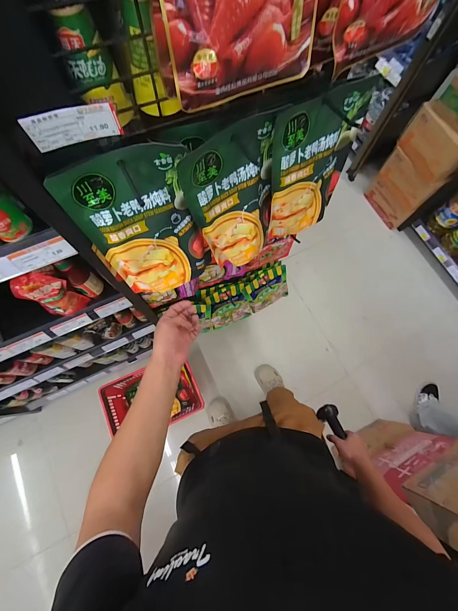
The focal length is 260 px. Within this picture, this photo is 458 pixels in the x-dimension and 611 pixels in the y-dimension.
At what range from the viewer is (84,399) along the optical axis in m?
1.370

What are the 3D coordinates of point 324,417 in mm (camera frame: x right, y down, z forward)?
(279, 328, 761)

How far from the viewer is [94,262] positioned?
0.475 meters

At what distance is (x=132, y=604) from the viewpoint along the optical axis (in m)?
0.213

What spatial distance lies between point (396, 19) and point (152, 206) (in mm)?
351

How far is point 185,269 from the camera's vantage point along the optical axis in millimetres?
507

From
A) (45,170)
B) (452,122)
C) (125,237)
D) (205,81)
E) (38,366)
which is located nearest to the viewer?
(205,81)

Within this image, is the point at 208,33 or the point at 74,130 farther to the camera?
the point at 74,130

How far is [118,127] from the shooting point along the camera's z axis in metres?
0.299

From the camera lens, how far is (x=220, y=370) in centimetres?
148.9

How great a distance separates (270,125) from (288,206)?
15.9 centimetres

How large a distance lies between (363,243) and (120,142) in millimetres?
2027

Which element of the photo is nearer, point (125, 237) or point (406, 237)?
point (125, 237)

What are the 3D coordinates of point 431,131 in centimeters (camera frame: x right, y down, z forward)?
(99.5, -85.4, 127.6)

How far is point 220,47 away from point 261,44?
42mm

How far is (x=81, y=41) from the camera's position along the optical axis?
0.250 meters

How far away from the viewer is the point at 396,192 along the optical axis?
1.596 m

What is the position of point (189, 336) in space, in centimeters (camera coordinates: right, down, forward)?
(-8.4, 6.7, 55.2)

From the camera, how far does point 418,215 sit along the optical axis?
1.615 m

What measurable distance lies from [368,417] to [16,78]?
168.1 centimetres

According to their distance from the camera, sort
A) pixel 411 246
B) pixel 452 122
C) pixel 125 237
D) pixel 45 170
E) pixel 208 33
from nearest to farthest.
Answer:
pixel 208 33 → pixel 45 170 → pixel 125 237 → pixel 452 122 → pixel 411 246

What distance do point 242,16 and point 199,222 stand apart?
0.246 m

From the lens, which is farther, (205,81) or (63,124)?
(63,124)
